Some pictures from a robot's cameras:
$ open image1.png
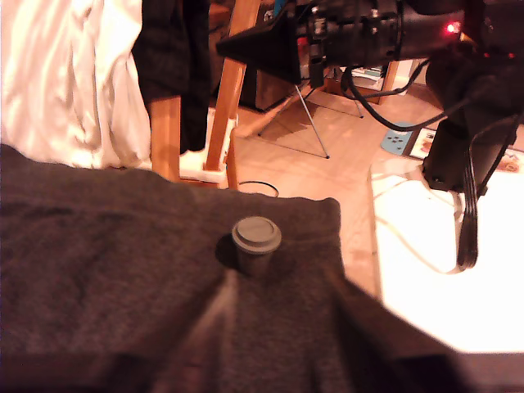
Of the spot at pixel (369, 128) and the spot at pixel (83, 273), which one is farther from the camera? The spot at pixel (369, 128).
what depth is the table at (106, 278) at 27.1cm.
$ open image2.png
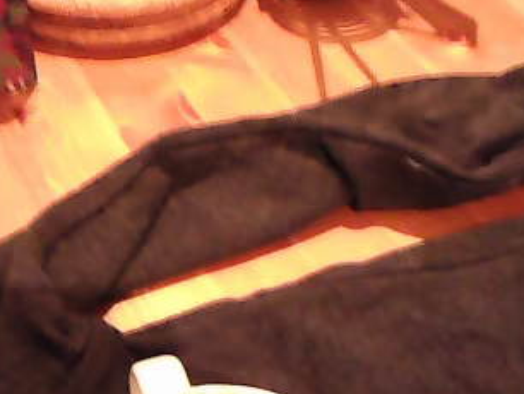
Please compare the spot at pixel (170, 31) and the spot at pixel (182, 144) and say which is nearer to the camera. The spot at pixel (182, 144).
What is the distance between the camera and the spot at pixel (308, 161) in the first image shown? 188.8cm.
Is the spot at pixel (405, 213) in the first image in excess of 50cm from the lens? No.
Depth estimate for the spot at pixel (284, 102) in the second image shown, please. 43.7cm.
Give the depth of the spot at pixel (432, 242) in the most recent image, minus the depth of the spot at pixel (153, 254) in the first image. 6.6cm.
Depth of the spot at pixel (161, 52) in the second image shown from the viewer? 46.3cm.
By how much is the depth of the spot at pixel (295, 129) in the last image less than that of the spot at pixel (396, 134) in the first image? 183.1cm.
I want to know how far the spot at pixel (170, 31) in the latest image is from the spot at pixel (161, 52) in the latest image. 1.3cm.
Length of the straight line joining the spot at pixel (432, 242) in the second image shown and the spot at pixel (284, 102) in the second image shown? 12.6cm.
